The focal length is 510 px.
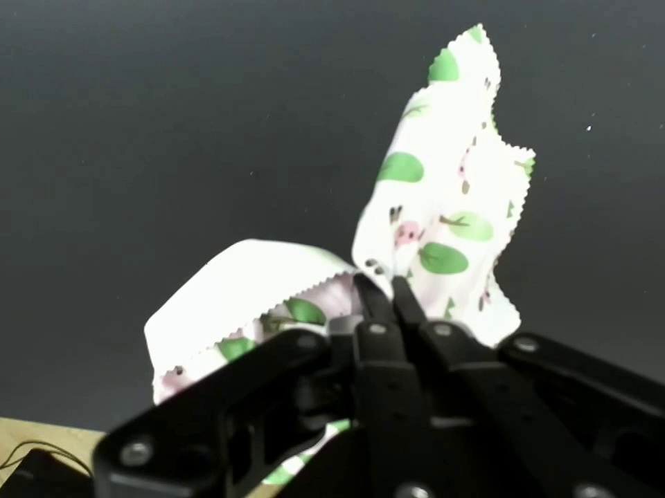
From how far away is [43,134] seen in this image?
44.9 centimetres

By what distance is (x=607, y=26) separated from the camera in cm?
38.2

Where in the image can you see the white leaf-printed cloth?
(454, 187)

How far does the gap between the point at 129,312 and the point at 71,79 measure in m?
0.23

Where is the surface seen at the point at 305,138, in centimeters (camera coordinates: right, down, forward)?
(-2.4, -9.4, 43.1)

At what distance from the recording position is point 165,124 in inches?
17.18

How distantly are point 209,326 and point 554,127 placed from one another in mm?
341

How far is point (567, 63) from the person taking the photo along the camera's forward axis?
393 millimetres

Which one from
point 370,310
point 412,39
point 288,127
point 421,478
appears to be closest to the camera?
point 421,478

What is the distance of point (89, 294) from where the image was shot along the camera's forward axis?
516 millimetres

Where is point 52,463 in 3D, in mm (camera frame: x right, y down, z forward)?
(-234, 181, 408)

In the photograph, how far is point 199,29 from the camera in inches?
15.85

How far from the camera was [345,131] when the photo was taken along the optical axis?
16.76 inches

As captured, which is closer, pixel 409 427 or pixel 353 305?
pixel 409 427

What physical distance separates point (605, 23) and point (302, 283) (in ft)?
1.11

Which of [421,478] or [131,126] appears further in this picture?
[131,126]

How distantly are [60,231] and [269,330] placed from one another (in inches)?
15.78

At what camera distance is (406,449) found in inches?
3.14
